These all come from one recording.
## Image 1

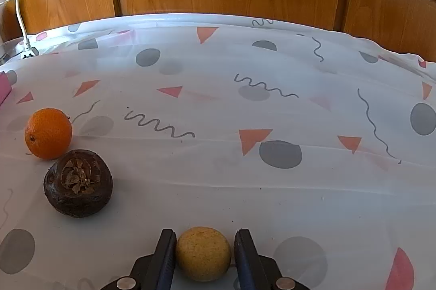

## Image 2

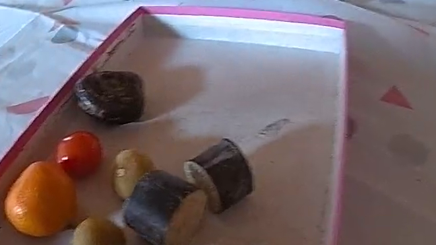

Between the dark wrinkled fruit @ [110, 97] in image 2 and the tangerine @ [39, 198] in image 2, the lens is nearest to the tangerine.
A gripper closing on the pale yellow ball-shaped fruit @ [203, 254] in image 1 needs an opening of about 1.0in.
